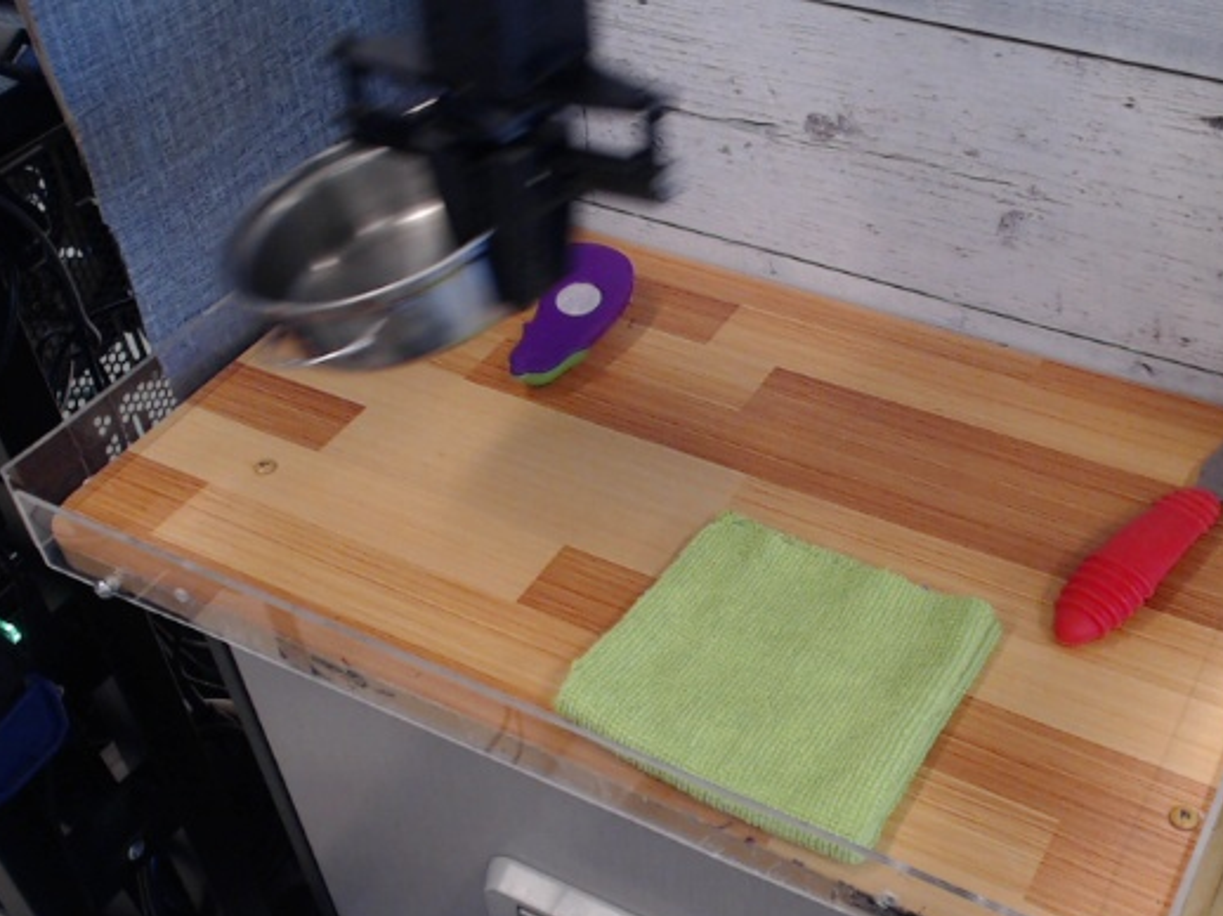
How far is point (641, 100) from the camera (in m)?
0.37
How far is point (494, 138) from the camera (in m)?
0.40
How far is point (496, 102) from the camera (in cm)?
37.7
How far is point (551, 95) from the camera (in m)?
0.37
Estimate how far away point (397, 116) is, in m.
0.41
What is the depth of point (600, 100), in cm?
37.2
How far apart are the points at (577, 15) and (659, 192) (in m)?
0.06
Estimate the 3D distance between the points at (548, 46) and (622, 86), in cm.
2.3
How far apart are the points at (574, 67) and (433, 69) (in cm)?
3.8
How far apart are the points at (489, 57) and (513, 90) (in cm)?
1.0
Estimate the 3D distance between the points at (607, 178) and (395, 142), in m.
0.07
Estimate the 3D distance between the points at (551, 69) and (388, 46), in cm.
5.1
